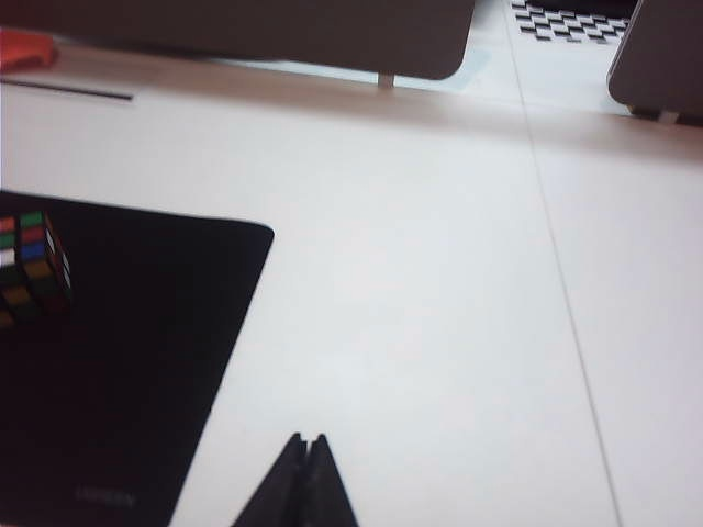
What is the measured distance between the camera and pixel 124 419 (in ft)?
1.100

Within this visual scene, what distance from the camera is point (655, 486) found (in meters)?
0.331

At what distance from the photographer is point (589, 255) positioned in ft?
1.632

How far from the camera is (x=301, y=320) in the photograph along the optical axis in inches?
16.21

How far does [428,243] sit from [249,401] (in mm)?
233

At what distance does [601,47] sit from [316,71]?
0.539 meters

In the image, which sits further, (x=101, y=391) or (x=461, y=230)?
(x=461, y=230)

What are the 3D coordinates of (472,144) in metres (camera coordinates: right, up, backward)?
(0.146, 0.150, -0.636)

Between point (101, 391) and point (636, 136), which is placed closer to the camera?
point (101, 391)

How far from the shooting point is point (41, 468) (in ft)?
1.012

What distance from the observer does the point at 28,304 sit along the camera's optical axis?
37.7 cm

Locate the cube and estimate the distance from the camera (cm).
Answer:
(30, 264), 35.6 cm

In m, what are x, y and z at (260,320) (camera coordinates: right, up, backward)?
(-0.079, -0.048, -0.409)

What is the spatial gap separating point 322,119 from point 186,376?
405mm

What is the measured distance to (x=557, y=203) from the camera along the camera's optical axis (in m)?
0.556

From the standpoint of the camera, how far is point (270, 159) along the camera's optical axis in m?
0.577

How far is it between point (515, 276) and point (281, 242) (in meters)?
0.223

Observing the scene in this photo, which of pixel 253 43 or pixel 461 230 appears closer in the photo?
pixel 461 230
